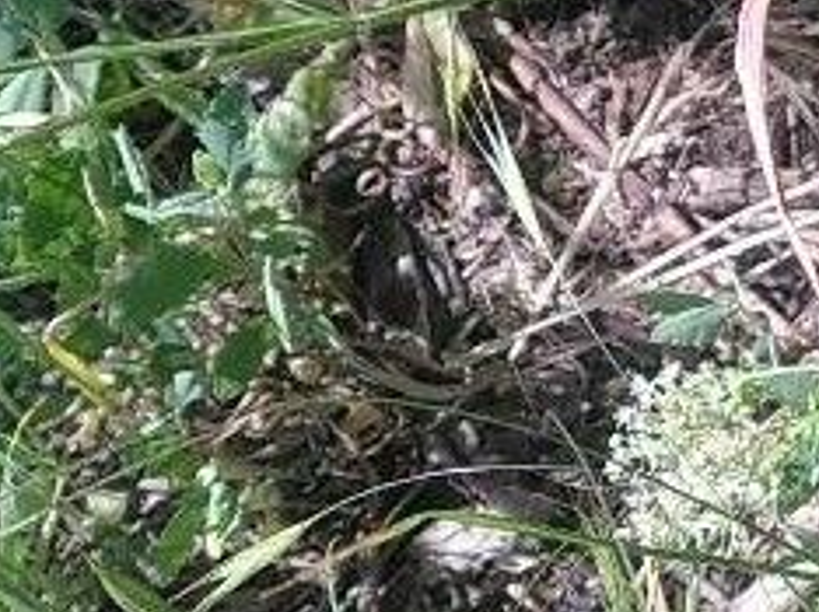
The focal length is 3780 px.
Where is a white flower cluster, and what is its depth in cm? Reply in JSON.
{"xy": [698, 459], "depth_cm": 76.4}
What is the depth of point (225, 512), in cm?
81.6
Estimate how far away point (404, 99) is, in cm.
86.3
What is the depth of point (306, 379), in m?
0.846
